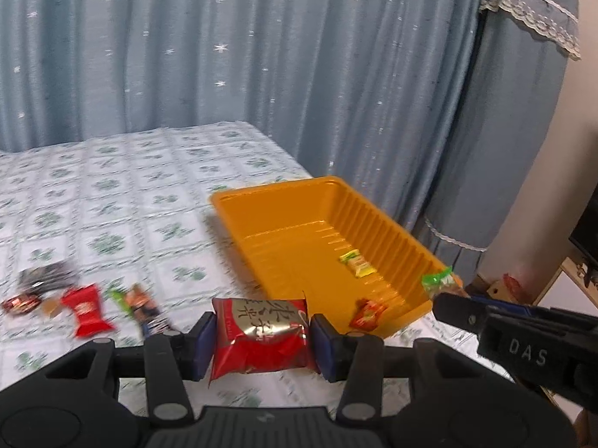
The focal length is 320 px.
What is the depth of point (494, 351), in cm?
10.3
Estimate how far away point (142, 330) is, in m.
0.30
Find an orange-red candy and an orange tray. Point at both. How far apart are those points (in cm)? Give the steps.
Orange-red candy: at (368, 312), depth ≈ 34.3 cm
Orange tray: at (291, 211), depth ≈ 47.6 cm
Gap in the image plane ≈ 14.7 cm
Depth gap = 47.6 − 34.3 = 13.3 cm
Straight-line distance = √(gap in the image plane² + depth gap²) = √(14.7² + 13.3²) = 19.8 cm
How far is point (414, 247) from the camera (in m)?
0.37
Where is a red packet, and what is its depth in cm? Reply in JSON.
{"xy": [84, 315], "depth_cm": 28.9}
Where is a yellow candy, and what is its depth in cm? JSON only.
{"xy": [356, 264], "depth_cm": 41.8}
